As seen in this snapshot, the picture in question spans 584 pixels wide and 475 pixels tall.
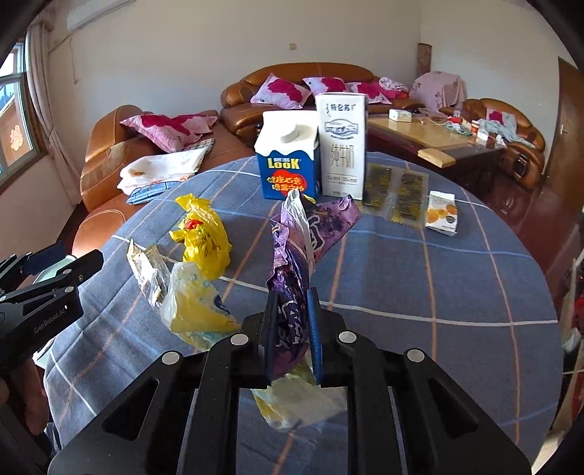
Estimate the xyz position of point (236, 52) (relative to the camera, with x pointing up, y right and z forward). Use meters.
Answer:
(2.072, -0.577, 1.806)

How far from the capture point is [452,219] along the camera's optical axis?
0.203m

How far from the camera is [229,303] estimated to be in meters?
0.184

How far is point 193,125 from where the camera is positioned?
57.62 inches

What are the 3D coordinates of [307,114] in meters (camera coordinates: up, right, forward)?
(0.144, 0.022, 0.229)

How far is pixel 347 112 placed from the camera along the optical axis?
20.7 cm

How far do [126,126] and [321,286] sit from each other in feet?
5.054

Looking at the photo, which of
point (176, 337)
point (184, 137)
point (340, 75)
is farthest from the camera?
point (340, 75)

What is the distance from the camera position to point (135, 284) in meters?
0.200

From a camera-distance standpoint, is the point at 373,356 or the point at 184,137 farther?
the point at 184,137

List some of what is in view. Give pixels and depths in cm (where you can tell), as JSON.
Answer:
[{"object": "small orange-printed box", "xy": [442, 212], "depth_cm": 21.3}, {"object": "crumpled purple wrapper", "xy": [303, 252], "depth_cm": 13.8}, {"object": "clear-and-yellow plastic bag", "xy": [193, 307]}]

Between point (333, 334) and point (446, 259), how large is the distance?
0.598 ft

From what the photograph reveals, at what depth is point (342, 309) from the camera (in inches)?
6.68

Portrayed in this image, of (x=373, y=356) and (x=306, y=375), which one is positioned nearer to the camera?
(x=373, y=356)

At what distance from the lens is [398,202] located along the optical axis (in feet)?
0.843

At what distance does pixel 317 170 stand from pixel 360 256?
0.377ft

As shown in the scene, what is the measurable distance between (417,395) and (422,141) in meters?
1.227

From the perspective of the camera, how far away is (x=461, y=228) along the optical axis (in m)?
0.213
